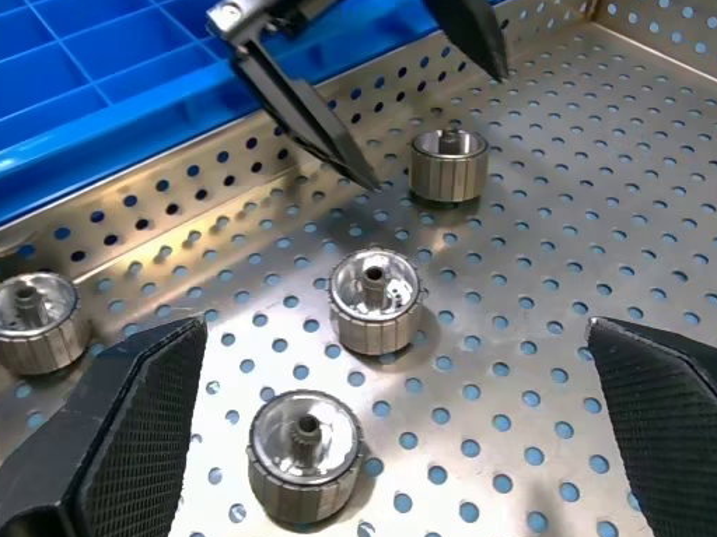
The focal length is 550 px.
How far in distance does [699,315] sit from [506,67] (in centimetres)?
13.1

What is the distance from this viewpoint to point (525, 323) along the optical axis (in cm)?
21.8

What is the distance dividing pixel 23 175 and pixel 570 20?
1.054 ft

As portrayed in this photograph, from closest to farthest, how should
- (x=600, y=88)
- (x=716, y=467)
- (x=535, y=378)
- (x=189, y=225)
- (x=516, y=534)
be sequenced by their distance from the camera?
1. (x=716, y=467)
2. (x=516, y=534)
3. (x=535, y=378)
4. (x=189, y=225)
5. (x=600, y=88)

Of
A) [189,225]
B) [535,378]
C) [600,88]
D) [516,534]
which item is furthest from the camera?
[600,88]

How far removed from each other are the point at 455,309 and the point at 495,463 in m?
0.062

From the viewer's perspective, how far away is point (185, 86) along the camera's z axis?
22.5cm

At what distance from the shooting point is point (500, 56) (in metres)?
0.247

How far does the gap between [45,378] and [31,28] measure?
23.3cm

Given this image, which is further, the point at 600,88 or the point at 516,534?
the point at 600,88

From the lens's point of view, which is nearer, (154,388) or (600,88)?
(154,388)

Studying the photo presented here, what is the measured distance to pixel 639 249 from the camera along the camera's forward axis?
240 mm

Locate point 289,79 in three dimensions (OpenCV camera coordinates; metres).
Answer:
(-0.027, -0.073, 0.214)

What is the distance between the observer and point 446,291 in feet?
0.748

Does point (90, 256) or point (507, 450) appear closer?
point (507, 450)

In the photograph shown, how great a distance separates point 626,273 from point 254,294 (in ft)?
0.509

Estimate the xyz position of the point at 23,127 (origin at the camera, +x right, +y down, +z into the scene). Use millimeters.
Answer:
(-157, -66, 250)

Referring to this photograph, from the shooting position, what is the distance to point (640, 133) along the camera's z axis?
0.948 feet

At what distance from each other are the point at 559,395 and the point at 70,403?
6.84 inches

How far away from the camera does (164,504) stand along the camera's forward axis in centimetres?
7.5

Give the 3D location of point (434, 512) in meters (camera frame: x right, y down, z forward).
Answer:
(0.024, 0.077, 0.174)

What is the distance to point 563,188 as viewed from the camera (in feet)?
0.868

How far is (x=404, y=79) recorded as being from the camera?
28.8 centimetres
